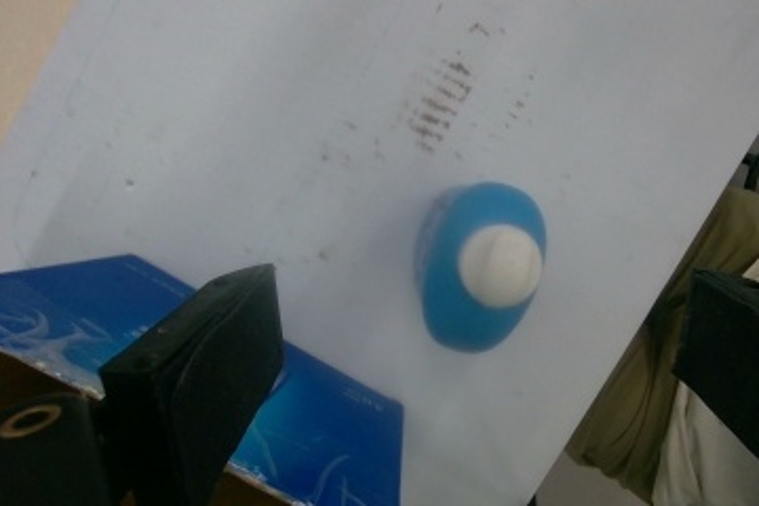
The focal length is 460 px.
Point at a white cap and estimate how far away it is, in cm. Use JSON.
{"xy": [502, 262], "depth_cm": 17.4}
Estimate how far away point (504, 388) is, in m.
0.382
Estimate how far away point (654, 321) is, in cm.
54.0
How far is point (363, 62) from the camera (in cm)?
35.1
